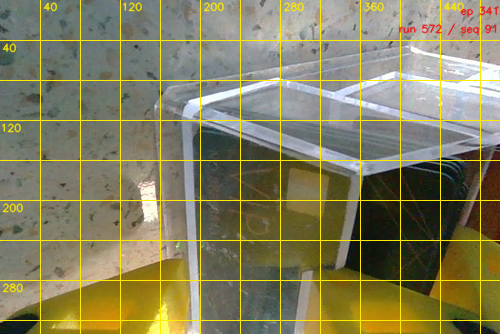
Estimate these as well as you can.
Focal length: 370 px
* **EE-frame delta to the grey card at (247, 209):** right 0.0 inches, then up 0.8 inches, then forward 0.1 inches
